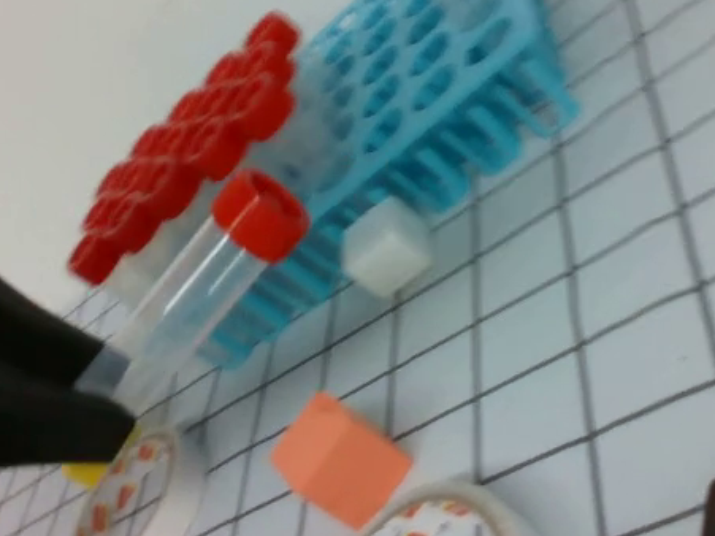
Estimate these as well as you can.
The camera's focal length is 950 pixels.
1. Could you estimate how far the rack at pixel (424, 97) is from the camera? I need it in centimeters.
Approx. 43.9 cm
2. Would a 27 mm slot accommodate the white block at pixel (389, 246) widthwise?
Nope
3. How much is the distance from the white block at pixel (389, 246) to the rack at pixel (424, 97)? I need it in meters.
Approx. 0.071 m
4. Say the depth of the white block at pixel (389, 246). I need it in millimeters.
Approx. 429 mm
